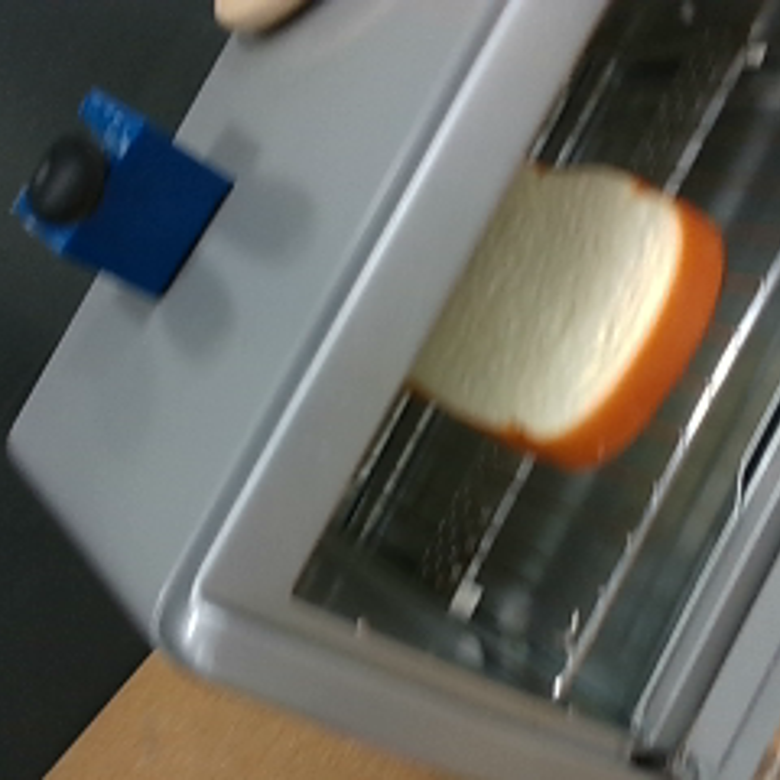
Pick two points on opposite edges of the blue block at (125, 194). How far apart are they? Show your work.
Physical size ≈ 4.8 cm
Edge pixels: (78, 263), (165, 137)
Apparent size = √((165 - 78)² + (263 - 137)²) = 153 px
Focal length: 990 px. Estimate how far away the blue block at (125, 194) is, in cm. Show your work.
Depth = focal length × physical size / apparent size = 990 × 4.8 / 153 = 31.1 cm
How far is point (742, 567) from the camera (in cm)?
32.8
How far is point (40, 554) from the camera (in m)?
0.67
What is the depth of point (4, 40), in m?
0.51
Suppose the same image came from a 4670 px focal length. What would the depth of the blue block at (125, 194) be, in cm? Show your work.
Depth = focal length × physical size / apparent size = 4670 × 4.8 / 153 = 146.5 cm
